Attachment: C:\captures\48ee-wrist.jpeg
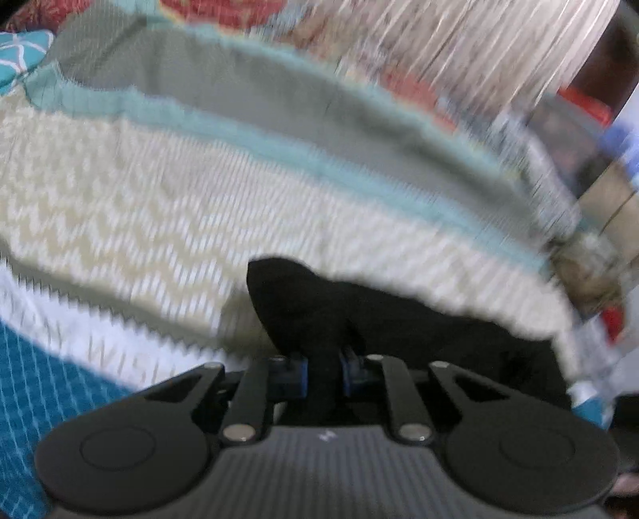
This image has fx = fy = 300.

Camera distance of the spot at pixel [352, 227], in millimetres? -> 373 millimeters
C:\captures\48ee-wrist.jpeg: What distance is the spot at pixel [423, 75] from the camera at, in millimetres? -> 1126 millimeters
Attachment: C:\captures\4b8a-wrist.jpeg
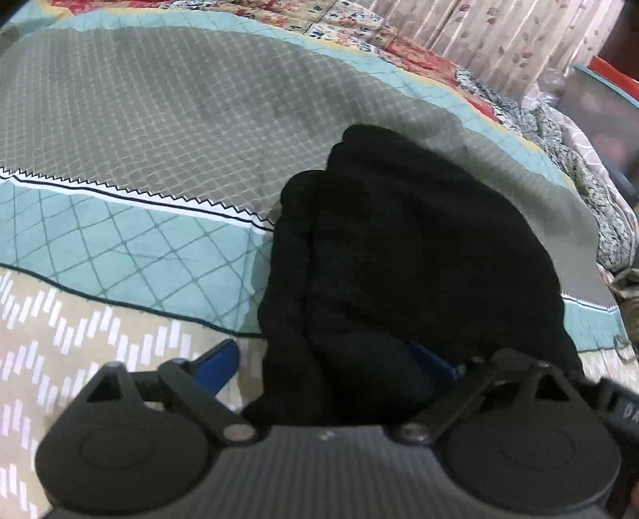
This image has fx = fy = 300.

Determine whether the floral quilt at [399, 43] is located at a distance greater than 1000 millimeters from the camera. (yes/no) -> no
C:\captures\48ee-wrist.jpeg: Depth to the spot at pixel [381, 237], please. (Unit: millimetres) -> 391 millimeters
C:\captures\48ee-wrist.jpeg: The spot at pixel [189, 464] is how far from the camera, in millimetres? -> 46 millimeters
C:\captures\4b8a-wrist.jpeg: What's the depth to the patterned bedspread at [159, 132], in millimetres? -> 216 millimeters
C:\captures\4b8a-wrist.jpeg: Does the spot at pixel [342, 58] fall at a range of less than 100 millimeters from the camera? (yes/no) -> no
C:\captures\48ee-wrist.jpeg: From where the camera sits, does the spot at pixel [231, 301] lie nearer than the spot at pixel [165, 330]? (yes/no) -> no
